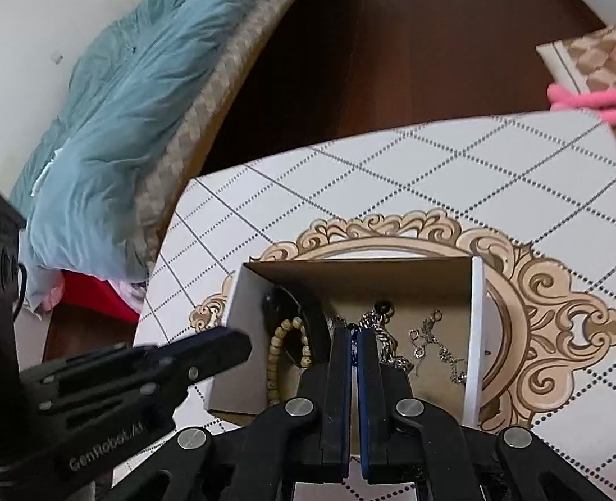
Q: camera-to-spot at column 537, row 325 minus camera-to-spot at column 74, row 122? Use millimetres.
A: -1030 mm
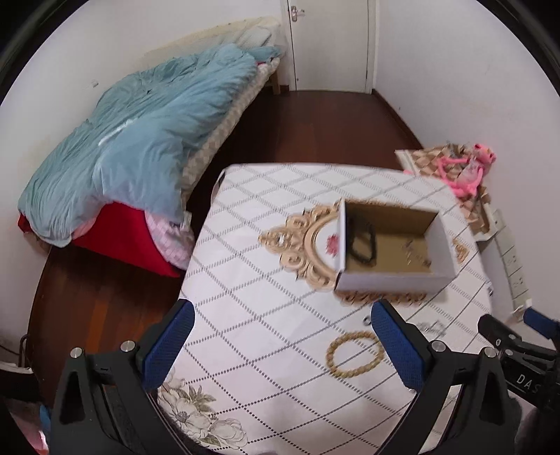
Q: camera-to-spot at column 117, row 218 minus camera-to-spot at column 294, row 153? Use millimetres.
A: -806 mm
